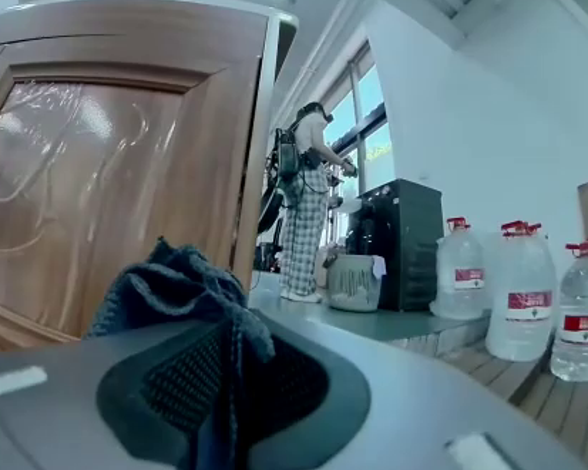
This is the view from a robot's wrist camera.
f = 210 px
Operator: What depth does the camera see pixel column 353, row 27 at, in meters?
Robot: 3.143
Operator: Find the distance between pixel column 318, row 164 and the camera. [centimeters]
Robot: 145.9
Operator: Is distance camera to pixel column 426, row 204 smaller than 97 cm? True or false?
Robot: false
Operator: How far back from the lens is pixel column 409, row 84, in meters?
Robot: 2.286
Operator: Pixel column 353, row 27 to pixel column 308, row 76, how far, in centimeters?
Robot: 176.2
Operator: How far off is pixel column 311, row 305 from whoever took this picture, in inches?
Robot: 53.7
